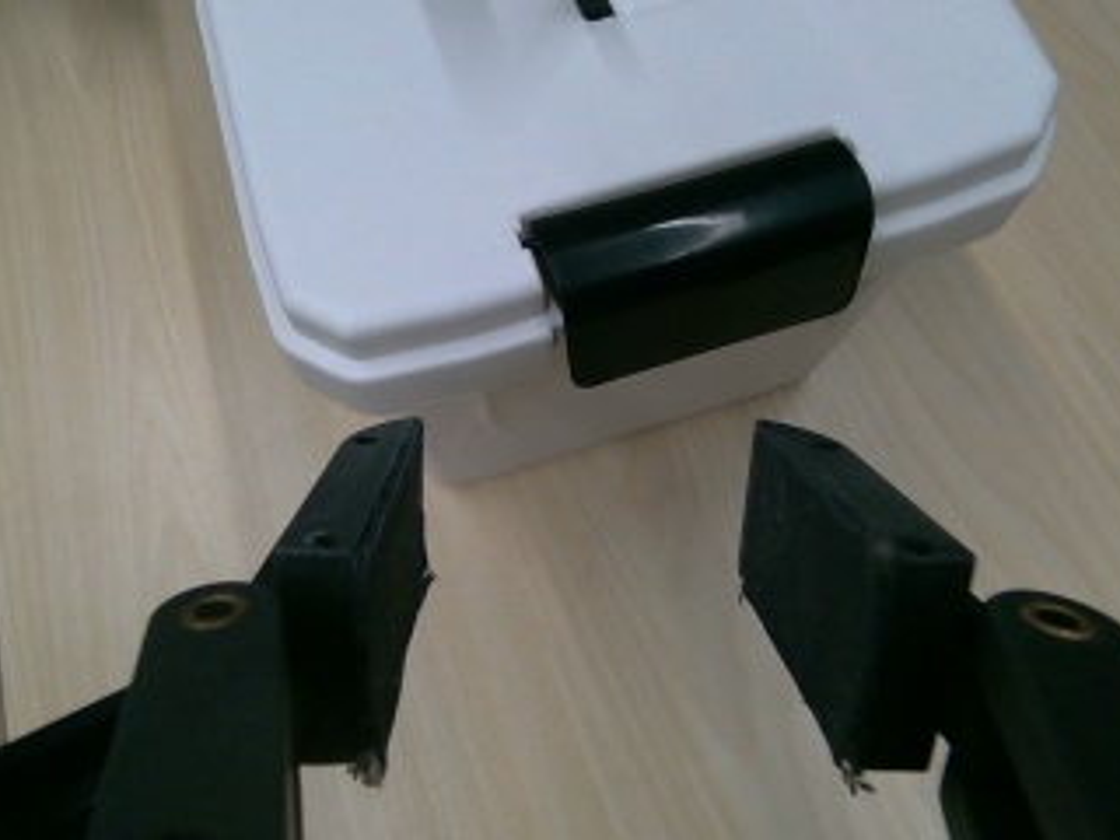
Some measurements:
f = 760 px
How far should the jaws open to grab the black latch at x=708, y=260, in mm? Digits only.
36

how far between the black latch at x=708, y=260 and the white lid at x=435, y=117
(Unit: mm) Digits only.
66

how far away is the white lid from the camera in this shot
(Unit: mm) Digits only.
163

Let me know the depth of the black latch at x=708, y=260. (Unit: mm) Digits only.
149

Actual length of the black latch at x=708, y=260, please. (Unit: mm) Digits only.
65

